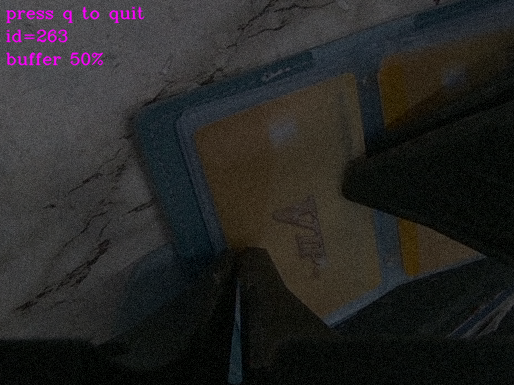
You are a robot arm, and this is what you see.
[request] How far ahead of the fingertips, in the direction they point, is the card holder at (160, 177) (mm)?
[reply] 8 mm
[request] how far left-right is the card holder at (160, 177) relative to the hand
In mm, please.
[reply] Left 21 mm
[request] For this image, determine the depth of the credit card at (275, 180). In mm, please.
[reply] 148 mm
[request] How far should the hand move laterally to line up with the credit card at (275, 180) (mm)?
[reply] Right 11 mm
